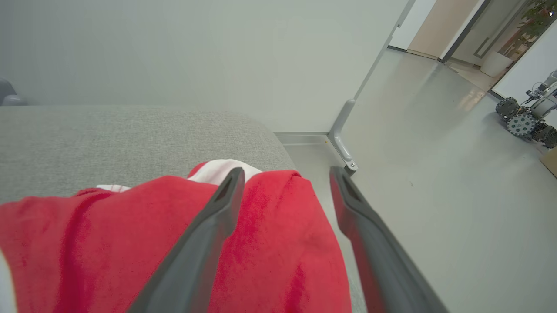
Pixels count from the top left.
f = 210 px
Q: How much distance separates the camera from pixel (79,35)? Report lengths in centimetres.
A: 37 cm
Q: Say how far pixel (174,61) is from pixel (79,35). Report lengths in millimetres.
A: 167 mm
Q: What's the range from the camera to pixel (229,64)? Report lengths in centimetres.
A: 51 cm
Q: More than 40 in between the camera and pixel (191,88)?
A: no
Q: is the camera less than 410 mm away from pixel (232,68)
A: no
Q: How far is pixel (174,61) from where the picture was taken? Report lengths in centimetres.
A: 46 cm
